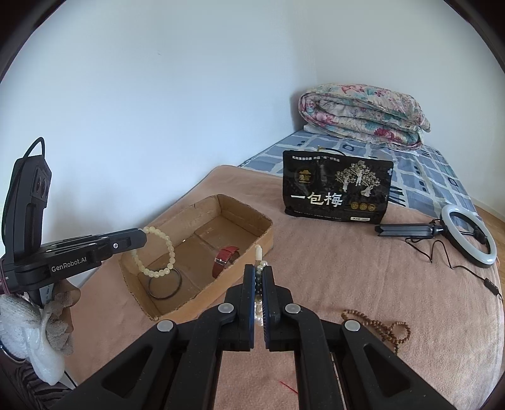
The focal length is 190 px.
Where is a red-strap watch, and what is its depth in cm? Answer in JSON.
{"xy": [225, 255], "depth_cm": 29.1}
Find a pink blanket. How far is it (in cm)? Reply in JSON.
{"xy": [347, 268], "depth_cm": 31.3}
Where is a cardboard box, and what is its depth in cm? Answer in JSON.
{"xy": [202, 293], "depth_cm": 24.7}
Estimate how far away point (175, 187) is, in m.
0.535
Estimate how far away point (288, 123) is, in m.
0.985
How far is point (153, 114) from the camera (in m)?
0.395
